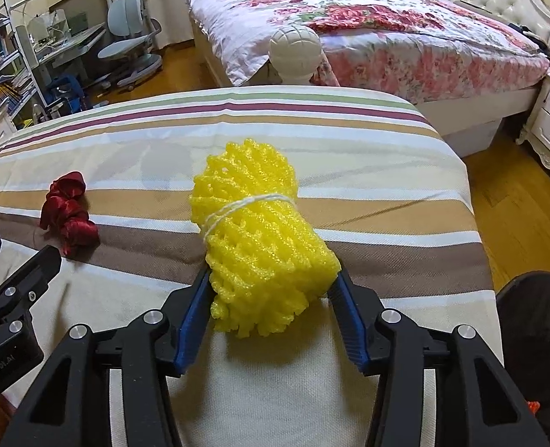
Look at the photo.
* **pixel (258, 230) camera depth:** 9.1 centimetres
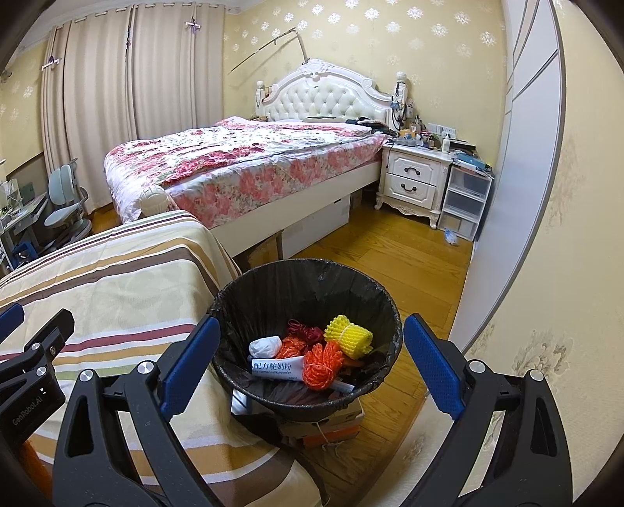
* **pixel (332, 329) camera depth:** 36.6 centimetres
